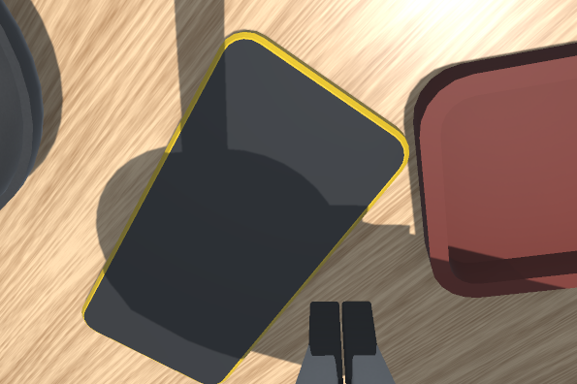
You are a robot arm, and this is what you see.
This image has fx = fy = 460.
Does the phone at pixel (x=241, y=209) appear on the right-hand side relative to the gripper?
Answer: no
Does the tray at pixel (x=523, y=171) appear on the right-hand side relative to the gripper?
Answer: yes
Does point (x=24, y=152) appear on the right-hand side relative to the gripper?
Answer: no
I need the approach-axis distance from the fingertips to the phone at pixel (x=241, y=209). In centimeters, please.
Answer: 5.0 cm ahead.
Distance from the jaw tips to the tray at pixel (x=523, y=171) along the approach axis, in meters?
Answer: Around 0.049 m to go.
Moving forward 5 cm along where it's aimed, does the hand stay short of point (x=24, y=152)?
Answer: no
